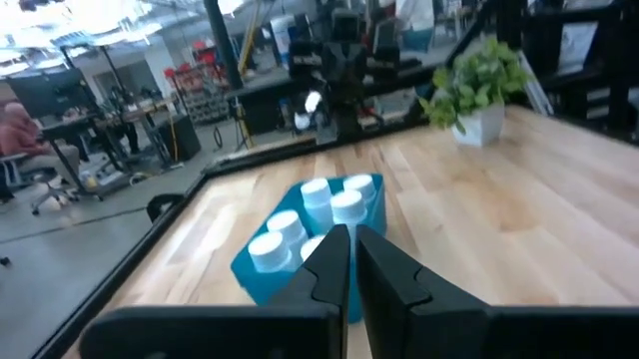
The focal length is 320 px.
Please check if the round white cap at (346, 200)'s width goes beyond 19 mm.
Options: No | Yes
Yes
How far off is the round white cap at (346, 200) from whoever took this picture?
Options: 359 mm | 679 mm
359 mm
